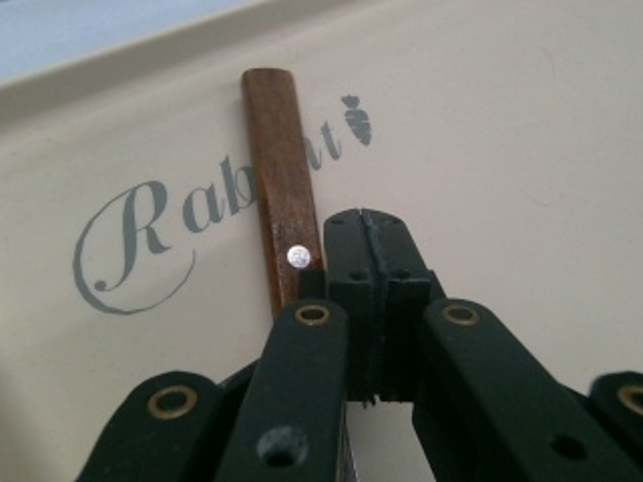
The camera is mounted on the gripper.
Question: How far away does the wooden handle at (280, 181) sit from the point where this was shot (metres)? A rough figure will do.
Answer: 0.11 metres

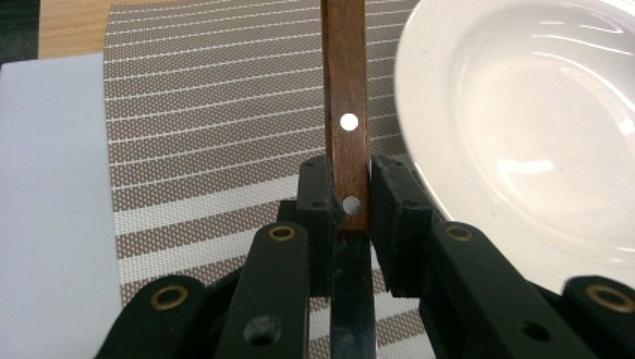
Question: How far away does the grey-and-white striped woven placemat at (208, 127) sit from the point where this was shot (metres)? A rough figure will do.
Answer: 0.18 metres

